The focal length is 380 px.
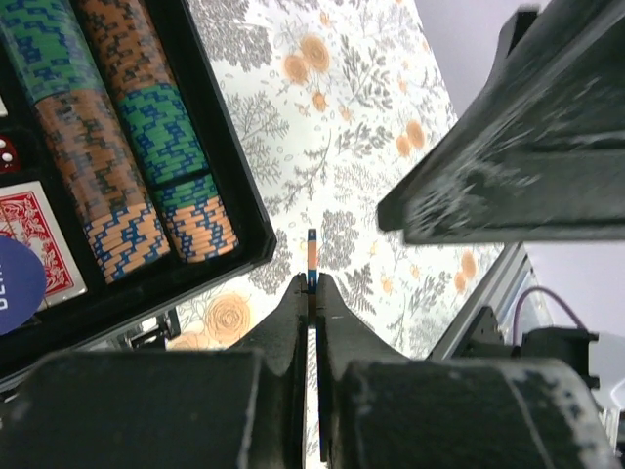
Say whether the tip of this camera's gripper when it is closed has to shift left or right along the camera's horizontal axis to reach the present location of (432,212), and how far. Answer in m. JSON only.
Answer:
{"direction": "right", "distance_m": 0.031}

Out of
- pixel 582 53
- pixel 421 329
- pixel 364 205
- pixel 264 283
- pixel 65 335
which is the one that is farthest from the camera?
pixel 421 329

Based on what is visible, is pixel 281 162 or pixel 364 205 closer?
pixel 281 162

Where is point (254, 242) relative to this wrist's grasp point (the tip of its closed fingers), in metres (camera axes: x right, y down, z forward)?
(-0.042, -0.015, 0.116)

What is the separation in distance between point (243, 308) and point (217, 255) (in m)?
0.074

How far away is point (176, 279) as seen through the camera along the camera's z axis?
227 millimetres

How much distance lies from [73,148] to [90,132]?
1.2cm

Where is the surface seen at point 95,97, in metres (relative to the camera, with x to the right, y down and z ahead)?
(-0.123, -0.076, 0.209)

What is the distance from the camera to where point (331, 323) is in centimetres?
9.5

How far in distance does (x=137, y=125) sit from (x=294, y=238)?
16.1cm

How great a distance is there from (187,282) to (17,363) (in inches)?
3.41

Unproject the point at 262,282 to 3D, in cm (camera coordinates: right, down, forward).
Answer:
(-4.6, 3.9, 31.6)

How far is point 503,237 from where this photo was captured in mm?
97

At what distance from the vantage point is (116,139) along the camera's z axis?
8.43 inches

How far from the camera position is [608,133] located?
0.300 ft

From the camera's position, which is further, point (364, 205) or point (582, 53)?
point (364, 205)

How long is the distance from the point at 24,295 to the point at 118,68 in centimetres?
13.8

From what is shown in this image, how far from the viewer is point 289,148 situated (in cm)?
35.9

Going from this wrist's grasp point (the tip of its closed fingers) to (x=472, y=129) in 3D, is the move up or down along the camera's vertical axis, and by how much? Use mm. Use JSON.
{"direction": "up", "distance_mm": 47}

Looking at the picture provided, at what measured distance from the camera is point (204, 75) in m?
0.254

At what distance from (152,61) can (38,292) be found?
14.7 cm

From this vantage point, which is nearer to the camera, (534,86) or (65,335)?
(534,86)

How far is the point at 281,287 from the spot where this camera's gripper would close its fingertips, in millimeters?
183

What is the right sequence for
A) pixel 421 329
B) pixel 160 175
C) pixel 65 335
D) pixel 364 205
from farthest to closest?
pixel 421 329, pixel 364 205, pixel 160 175, pixel 65 335

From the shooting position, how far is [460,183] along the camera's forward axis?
0.319ft

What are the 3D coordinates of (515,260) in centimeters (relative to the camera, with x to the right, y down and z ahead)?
(34.4, 4.3, 66.6)

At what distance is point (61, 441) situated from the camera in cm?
3.0
